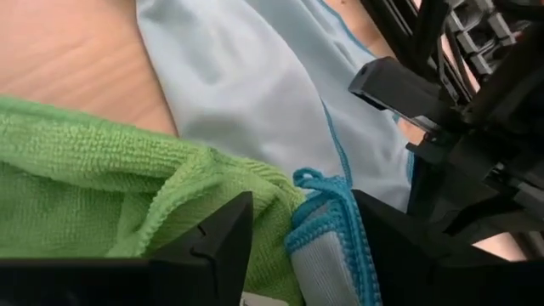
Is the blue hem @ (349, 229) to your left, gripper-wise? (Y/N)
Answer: N
